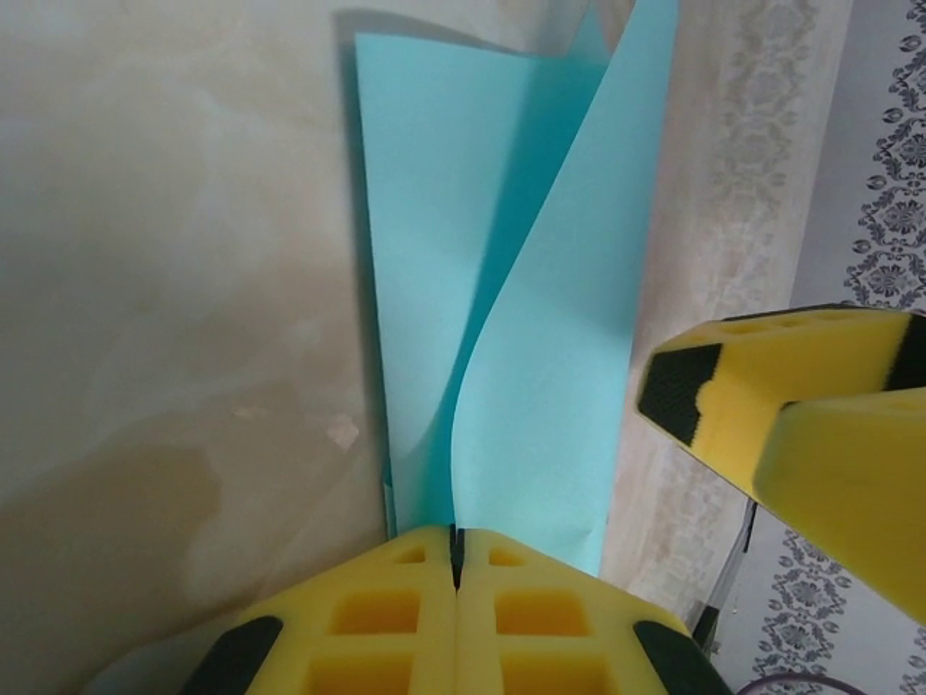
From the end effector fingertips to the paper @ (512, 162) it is 0.066 metres.
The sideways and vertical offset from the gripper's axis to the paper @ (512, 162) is 0.009 metres to the right and 0.059 metres up.
